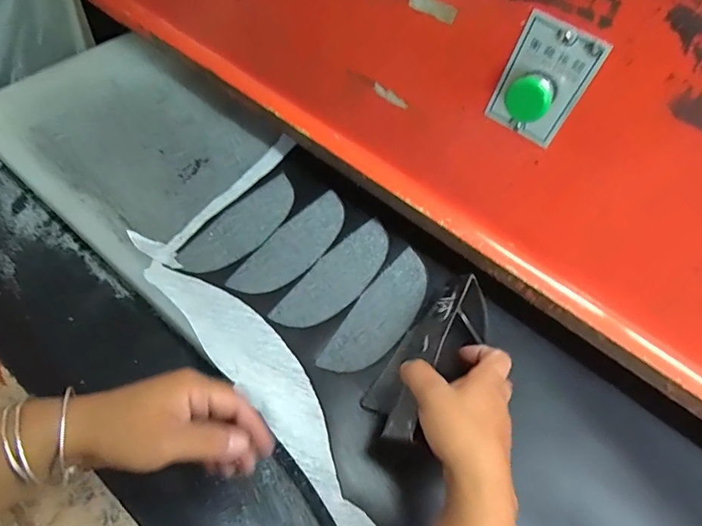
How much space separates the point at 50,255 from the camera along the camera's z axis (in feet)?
1.673

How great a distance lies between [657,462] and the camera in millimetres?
467

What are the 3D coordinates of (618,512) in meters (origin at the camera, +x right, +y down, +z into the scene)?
(0.246, 0.230, 0.436)

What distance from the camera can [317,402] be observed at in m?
0.442

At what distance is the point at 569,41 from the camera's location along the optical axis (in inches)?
12.92

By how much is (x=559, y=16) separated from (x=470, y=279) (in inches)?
9.57

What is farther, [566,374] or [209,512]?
[566,374]

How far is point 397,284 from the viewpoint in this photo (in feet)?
1.734

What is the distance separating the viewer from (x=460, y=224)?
0.503 meters

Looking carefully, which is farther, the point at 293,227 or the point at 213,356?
the point at 293,227

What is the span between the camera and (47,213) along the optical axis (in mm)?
535

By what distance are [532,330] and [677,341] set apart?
0.128 meters

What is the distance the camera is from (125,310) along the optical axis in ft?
1.627

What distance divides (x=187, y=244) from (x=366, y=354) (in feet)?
0.768

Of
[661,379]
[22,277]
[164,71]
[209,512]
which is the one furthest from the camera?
[164,71]

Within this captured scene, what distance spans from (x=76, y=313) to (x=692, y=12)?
57.5 centimetres

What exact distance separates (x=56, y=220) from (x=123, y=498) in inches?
13.11

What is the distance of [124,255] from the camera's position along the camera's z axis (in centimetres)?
49.1

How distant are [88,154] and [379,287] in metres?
0.399

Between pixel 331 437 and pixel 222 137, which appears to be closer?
pixel 331 437

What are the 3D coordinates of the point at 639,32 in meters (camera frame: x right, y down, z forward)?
(0.182, -0.146, 0.300)

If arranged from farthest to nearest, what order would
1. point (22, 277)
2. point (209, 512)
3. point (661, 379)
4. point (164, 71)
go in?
point (164, 71)
point (22, 277)
point (661, 379)
point (209, 512)

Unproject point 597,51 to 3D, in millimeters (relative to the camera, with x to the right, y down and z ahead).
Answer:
(168, -145, 322)
